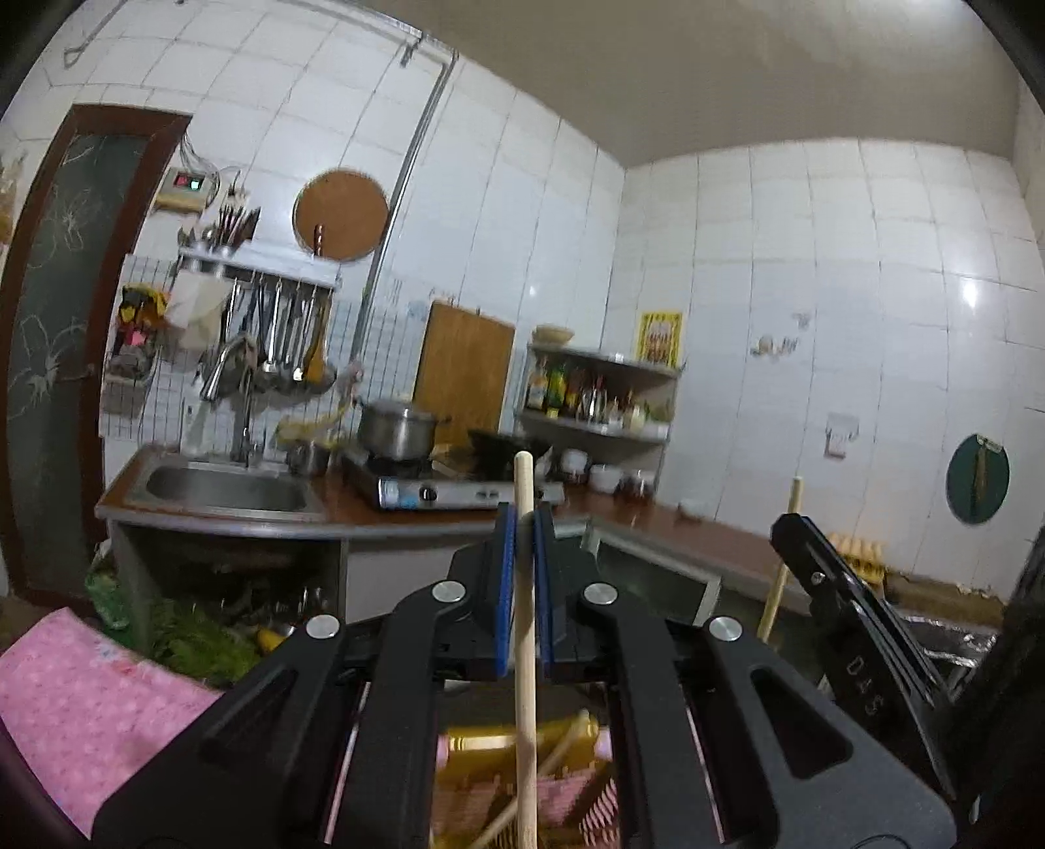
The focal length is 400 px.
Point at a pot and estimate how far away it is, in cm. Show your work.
Pixel: (397, 432)
Edges: (360, 421), (434, 440)
Apparent span = √((434 - 360)² + (440 - 421)²) = 76 px
True span ≈ 23.6 cm
Depth = focal length × true span / apparent span = 400 × 23.6 / 76 = 124.2 cm
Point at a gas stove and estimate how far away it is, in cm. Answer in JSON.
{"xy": [430, 484], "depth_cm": 108.4}
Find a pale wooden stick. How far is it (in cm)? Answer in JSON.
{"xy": [524, 461], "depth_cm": 13.6}
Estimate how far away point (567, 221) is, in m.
1.961
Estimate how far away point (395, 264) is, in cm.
141.0
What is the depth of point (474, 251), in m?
1.633
